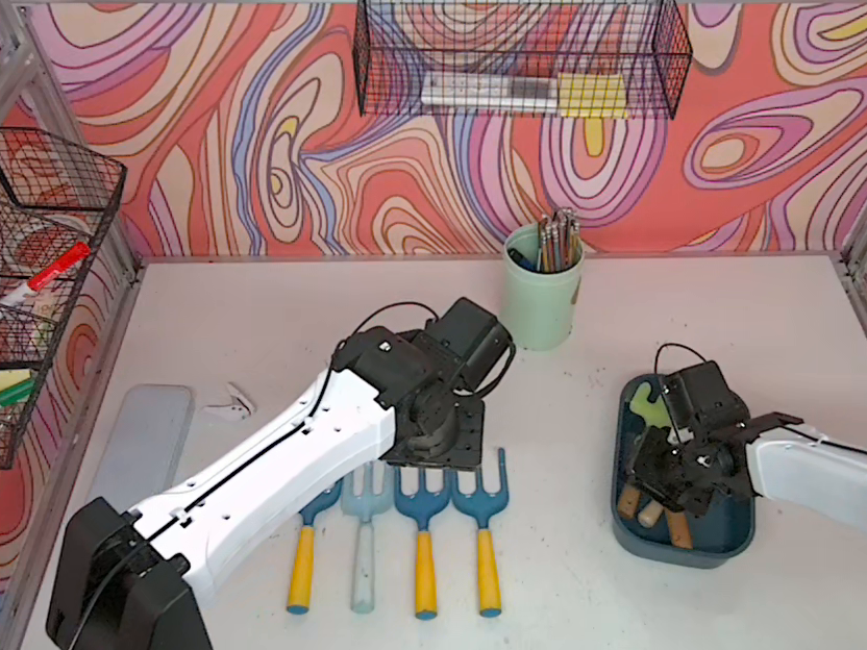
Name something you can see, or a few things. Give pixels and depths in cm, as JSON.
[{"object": "black wire back basket", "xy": [508, 30], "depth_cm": 98.3}, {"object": "clear box in basket", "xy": [498, 93], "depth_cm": 83.6}, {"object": "pens in cup", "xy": [558, 232], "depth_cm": 101.1}, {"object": "yellow item in basket", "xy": [607, 90], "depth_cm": 92.9}]
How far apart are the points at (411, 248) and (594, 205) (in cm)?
30.4
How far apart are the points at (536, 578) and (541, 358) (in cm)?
32.6
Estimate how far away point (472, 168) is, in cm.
114.8
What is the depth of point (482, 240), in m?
1.253
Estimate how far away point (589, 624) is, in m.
0.872
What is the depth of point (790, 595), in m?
0.907
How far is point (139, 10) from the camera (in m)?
0.953
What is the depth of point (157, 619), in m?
0.419
